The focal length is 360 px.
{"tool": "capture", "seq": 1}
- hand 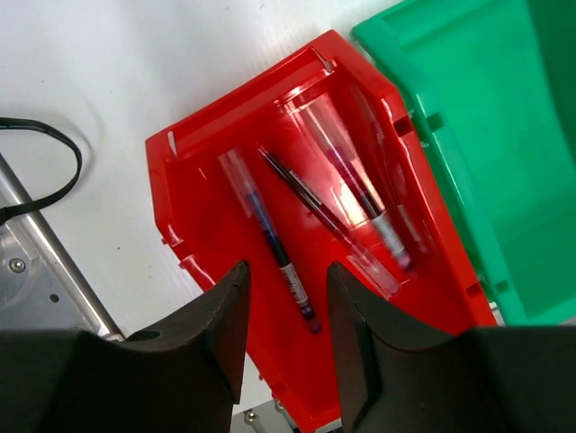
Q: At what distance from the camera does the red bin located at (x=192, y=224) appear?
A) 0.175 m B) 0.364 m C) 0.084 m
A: A
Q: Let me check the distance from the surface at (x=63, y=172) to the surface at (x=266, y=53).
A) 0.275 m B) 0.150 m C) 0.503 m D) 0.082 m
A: B
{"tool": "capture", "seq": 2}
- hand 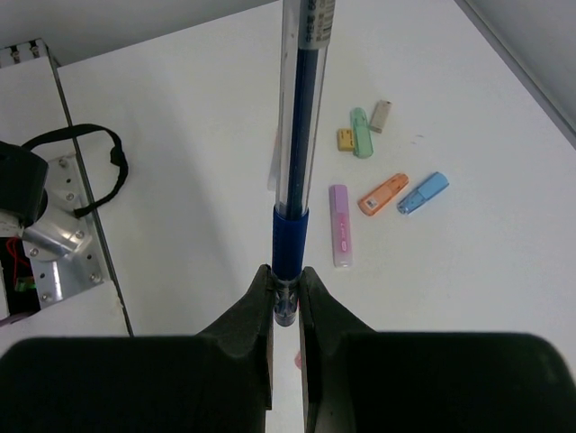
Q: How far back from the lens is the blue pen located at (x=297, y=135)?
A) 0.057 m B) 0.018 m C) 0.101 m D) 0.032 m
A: C
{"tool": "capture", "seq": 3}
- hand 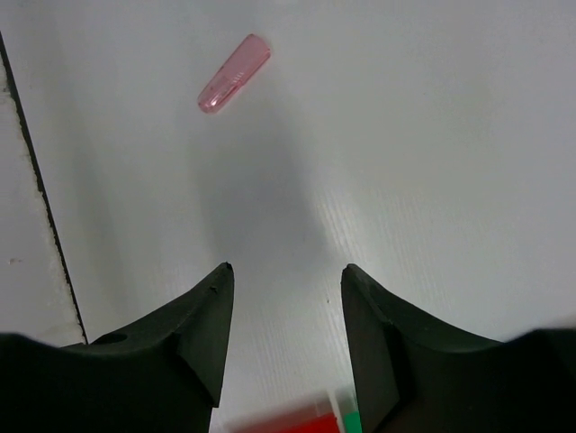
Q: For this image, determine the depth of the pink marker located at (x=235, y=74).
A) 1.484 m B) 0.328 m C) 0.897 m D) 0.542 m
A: B
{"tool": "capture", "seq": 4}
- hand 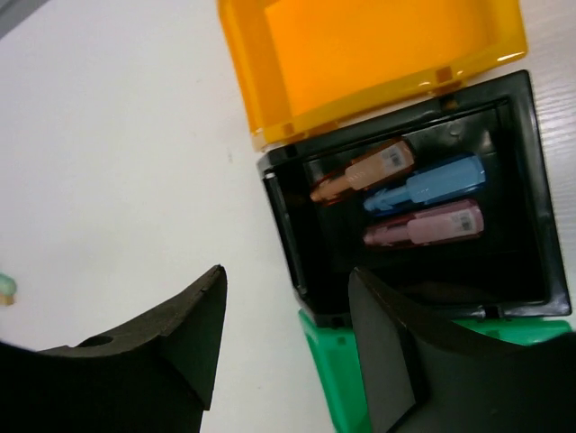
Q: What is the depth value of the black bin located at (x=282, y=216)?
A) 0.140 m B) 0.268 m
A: B
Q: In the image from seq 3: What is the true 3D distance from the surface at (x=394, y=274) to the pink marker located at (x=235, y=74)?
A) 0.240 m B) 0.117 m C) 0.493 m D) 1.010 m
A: A
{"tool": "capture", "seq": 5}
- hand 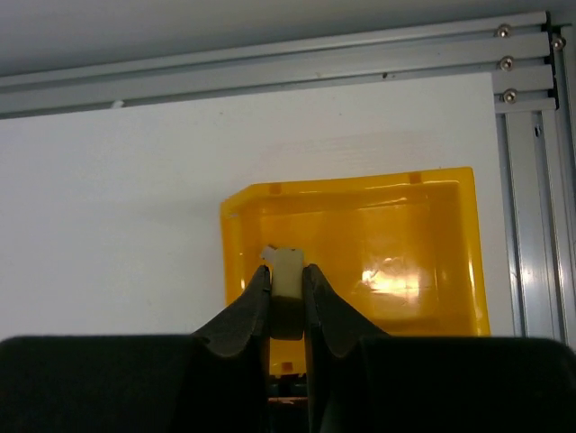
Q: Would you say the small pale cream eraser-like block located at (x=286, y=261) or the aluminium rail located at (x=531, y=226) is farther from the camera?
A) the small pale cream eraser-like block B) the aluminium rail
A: B
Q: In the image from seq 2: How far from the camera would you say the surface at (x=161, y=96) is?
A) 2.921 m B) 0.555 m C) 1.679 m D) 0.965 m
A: B
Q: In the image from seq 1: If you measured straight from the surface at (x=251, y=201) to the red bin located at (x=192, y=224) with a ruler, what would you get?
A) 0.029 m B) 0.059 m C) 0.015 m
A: B
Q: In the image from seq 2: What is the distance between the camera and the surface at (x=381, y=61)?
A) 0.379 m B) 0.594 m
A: B
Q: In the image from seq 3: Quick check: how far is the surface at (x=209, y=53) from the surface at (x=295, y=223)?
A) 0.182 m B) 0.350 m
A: A
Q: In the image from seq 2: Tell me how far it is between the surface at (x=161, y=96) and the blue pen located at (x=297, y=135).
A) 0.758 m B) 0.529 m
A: B
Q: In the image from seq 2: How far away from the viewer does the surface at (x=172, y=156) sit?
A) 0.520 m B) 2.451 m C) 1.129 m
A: A
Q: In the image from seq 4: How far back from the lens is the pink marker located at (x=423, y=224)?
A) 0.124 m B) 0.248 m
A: B
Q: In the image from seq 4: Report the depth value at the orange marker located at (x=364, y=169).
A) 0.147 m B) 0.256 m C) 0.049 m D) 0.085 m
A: B
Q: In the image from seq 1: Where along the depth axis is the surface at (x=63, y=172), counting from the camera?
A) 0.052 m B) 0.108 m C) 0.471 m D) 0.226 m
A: D
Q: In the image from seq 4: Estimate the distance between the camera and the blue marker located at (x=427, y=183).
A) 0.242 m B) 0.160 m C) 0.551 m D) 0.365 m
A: A
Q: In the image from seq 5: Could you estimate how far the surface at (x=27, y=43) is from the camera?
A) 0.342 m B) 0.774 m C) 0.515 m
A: A
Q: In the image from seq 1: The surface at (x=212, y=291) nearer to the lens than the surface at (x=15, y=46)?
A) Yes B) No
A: A
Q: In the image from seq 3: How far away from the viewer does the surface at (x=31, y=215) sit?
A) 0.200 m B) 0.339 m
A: B
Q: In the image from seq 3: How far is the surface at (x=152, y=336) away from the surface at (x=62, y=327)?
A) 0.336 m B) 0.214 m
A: A
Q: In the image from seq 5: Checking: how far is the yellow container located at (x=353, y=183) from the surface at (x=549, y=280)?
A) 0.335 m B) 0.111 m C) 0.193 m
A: C
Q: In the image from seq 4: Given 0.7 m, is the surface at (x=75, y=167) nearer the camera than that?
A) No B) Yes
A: B
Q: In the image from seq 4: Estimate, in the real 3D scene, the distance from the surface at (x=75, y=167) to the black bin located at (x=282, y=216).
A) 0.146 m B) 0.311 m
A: B
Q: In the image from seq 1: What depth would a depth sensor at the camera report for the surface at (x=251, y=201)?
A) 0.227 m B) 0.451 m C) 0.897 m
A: A
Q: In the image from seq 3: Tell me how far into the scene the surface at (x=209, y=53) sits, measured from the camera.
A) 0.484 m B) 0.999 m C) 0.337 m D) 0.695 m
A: C
